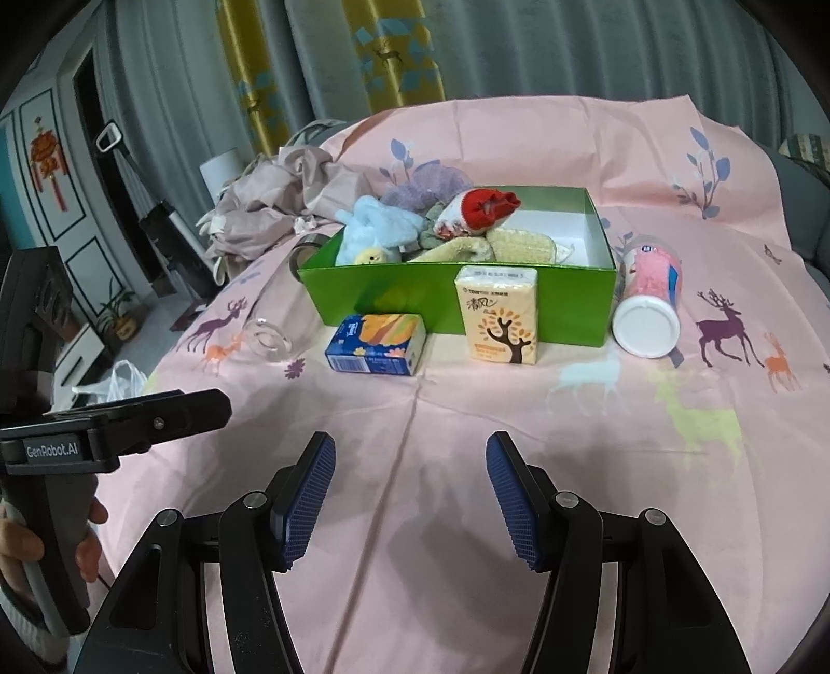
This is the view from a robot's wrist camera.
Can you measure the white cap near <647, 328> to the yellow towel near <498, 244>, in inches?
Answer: Just about 5.3 in.
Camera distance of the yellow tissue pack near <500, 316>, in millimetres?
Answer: Roughly 204 mm from the viewpoint.
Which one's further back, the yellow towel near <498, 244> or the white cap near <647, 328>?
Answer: The yellow towel is further.
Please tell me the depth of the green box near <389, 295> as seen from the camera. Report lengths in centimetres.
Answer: It's 26.4 cm away.
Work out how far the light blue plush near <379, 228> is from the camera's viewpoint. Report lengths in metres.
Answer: 0.277 m.
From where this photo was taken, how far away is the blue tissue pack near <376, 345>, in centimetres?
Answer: Around 24.6 cm.
